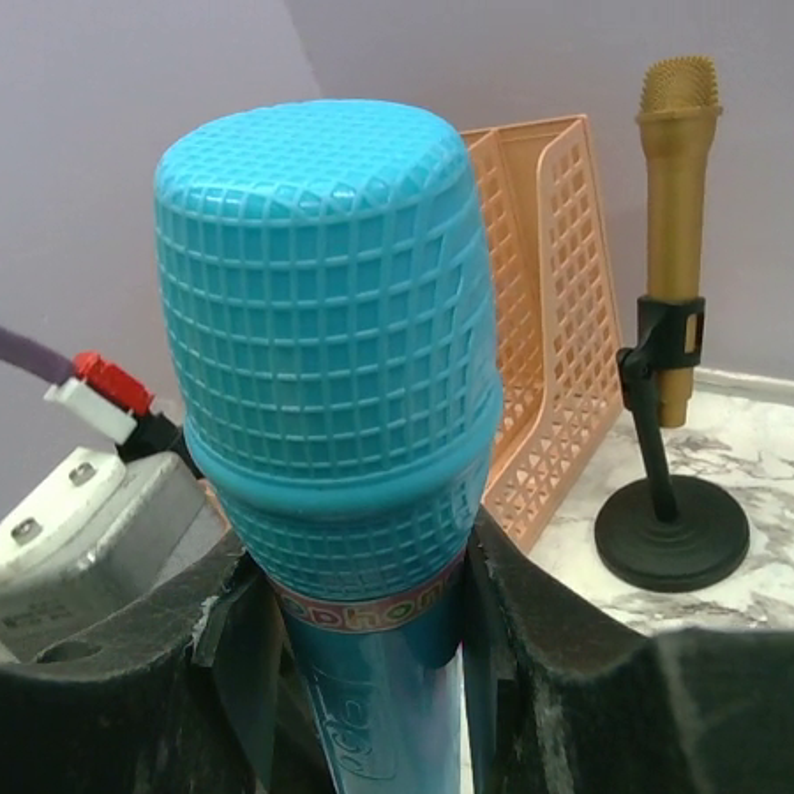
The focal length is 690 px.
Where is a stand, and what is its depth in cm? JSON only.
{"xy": [673, 533], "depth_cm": 51.1}
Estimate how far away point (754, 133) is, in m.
0.533
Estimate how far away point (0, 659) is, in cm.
14.9
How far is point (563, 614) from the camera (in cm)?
8.5
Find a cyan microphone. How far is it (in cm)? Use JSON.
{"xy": [327, 295], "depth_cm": 7.3}
